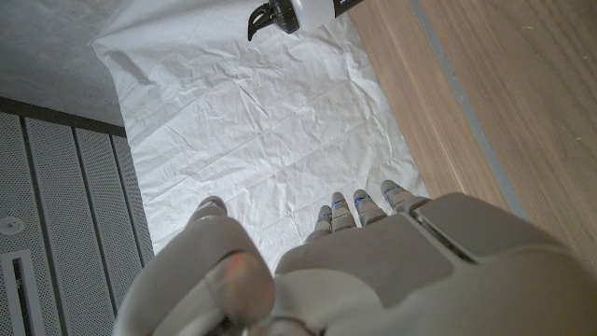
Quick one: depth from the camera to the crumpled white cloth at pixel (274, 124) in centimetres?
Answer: 59.7
